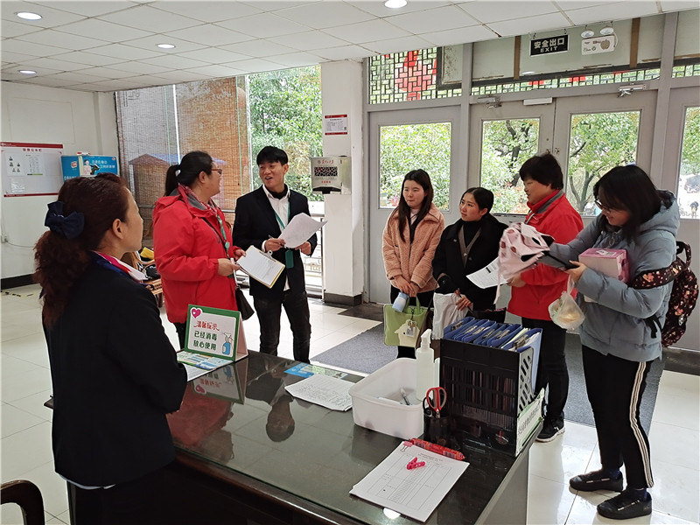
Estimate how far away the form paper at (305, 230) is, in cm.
272.0
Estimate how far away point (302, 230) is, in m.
2.700
